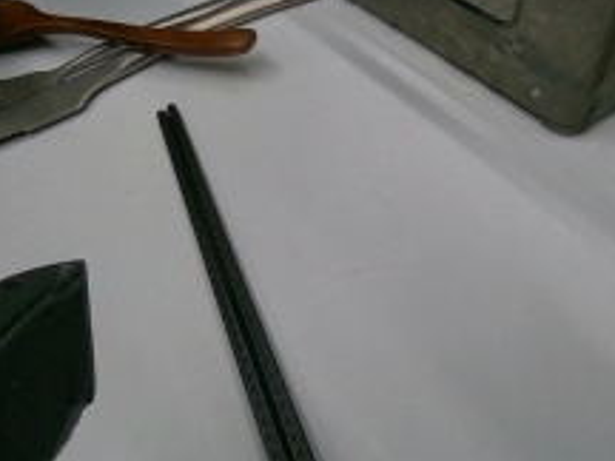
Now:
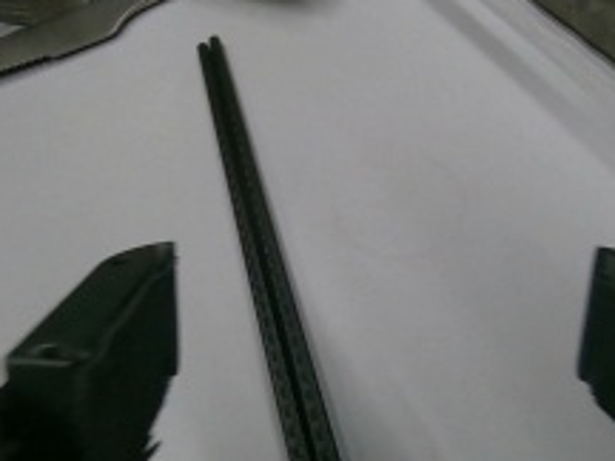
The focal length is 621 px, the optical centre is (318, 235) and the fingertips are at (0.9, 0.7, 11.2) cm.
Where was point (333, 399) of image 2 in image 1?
[304, 411]
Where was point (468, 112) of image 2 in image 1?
[395, 150]
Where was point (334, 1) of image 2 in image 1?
[274, 68]
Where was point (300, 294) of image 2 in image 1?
[263, 311]
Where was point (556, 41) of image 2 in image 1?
[464, 88]
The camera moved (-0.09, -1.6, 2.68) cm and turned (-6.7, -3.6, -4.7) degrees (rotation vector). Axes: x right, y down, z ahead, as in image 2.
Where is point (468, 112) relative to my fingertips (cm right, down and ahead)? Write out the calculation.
Match in image 1: (395, 150)
Lens distortion: small
Without the rotation = (395, 150) rotated by (6.7, 3.6, 4.7) degrees = (447, 82)
Disparity in y = 82 − 112 = -30 px
Pixels from centre = 82 − 235 = -153 px
Depth = (focal length × move down − pixels from centre × move ahead) ÷ disparity = (621 × (-1.6) − (-153) × 2.68) ÷ (-30) = (-993.6 − (-410.04)) ÷ (-30) = -583.56 ÷ (-30) = 19.5 cm
Right of the camera = (x − centre x) × depth ÷ focal length = (468 − 318) × 19.5 ÷ 621 = 4.7 cm
Down from the camera = (y − centre y) × depth ÷ focal length = (112 − 235) × 19.5 ÷ 621 = -3.9 cm
Offset = (right, down, depth) − fingertips = (4.7, -3.9, 19.5) − (0.9, 0.7, 11.2) = (3.8, -4.6, 8.3) cm
Between the fingers? no
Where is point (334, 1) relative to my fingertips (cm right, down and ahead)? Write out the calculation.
Match in image 1: (274, 68)
Lens distortion: small, but the point shifts too little to triangulate reliably
Estimated depth ≈ 23.9 cm
Right of the camera = (x − centre x) × depth ÷ focal length = (334 − 318) × 23.9 ÷ 621 = 0.6 cm
Down from the camera = (y − centre y) × depth ÷ focal length = (1 − 235) × 23.9 ÷ 621 = -9.0 cm
Offset = (right, down, depth) − fingertips = (0.6, -9.0, 23.9) − (0.9, 0.7, 11.2) = (-0.3, -9.7, 12.7) cm
Between the fingers? no
